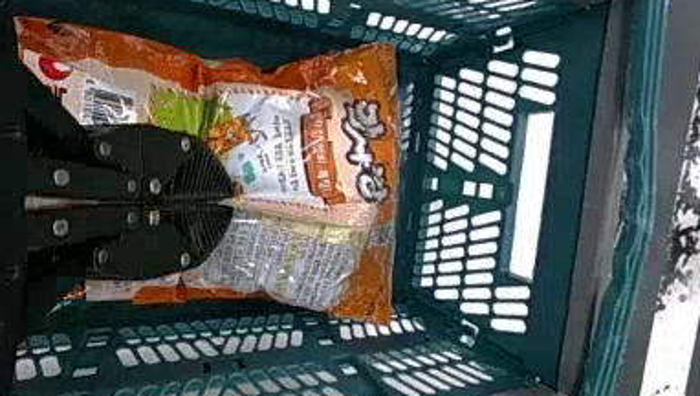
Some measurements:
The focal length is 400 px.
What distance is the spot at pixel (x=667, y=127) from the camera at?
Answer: Depth: 1682 mm.
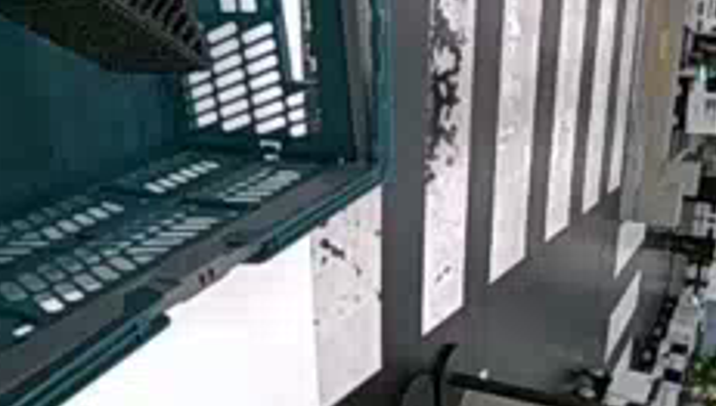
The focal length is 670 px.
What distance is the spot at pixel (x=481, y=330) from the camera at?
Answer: Depth: 3267 mm.
